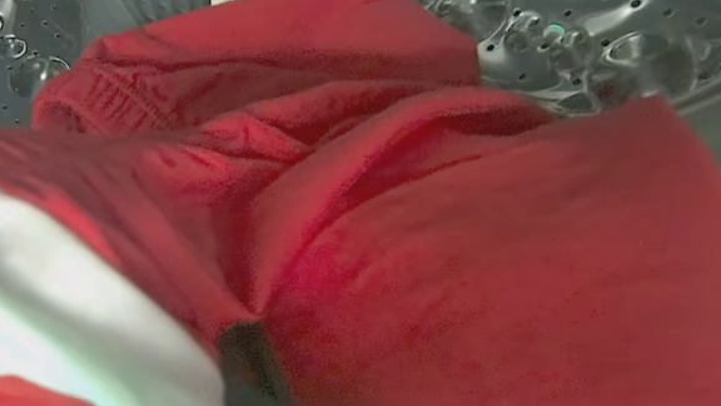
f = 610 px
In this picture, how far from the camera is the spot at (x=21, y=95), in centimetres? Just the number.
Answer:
25.0
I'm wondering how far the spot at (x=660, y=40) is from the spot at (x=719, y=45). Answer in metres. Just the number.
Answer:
0.021
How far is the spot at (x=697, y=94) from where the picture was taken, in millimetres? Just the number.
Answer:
270
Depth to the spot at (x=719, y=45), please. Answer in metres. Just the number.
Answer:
0.270
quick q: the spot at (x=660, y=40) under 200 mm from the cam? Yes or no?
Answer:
No
